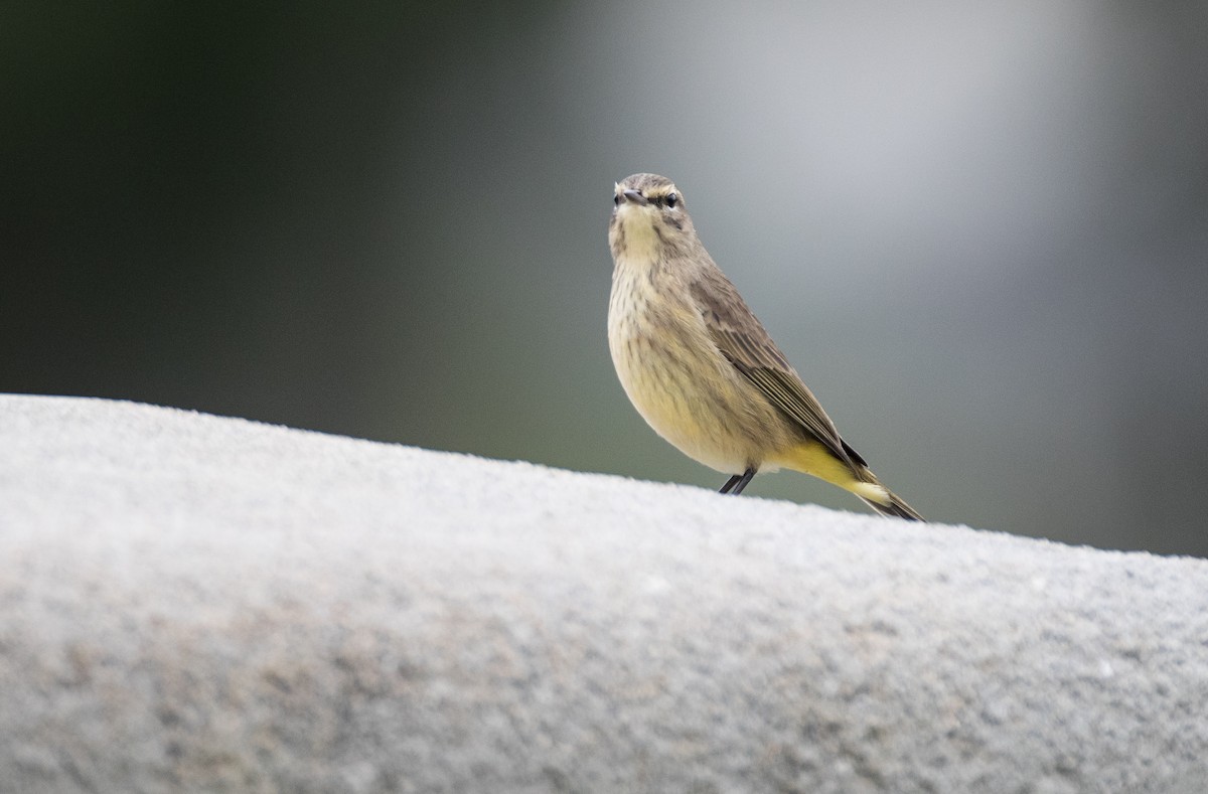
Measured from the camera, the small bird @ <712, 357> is 47.9cm away.
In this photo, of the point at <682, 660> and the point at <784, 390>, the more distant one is the point at <784, 390>.
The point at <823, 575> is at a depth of 34.3cm.
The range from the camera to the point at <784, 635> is 33.0cm.
